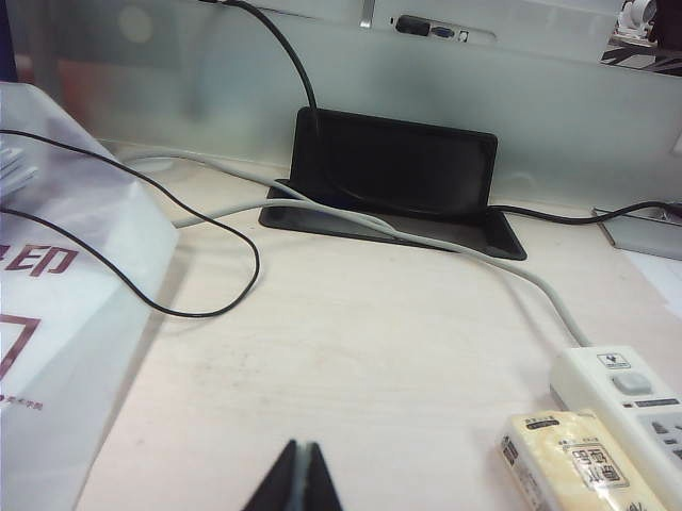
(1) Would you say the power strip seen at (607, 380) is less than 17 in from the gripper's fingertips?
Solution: Yes.
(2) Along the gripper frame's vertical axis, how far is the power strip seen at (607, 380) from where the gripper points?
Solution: Down 4.9 in.
